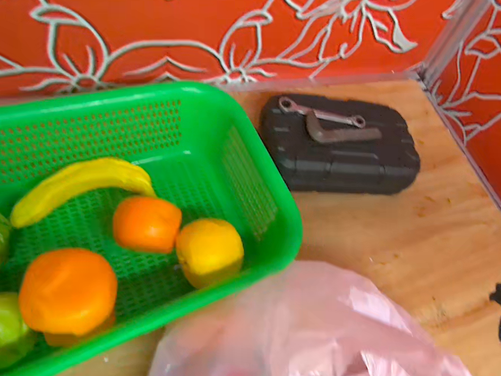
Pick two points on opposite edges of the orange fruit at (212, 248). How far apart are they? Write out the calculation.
Real span ≈ 6.9 cm
Edges: (179, 262), (240, 238)
Span in the image = √((240 − 179)² + (262 − 238)²) = 66 px
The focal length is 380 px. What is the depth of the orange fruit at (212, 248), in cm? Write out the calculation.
Depth = focal length × real span ÷ span in the image = 380 × 6.9 ÷ 66 = 39.7 cm
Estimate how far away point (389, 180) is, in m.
0.586
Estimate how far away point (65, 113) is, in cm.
42.2
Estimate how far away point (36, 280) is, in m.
0.316
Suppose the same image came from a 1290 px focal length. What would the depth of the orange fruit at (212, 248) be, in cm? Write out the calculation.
Depth = focal length × real span ÷ span in the image = 1290 × 6.9 ÷ 66 = 134.9 cm
